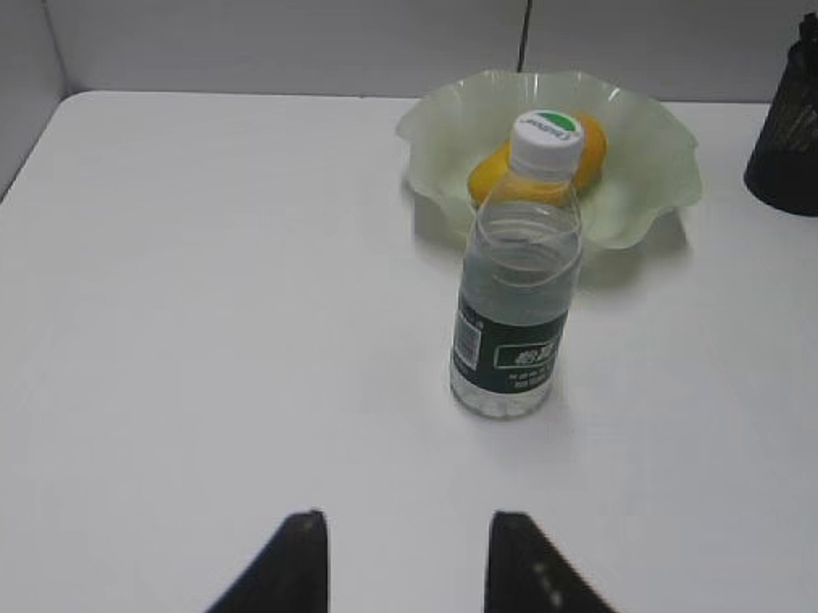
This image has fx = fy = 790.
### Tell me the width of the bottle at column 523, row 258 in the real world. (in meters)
Roughly 0.054 meters.

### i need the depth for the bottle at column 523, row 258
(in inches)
I'd estimate 14.7 inches.

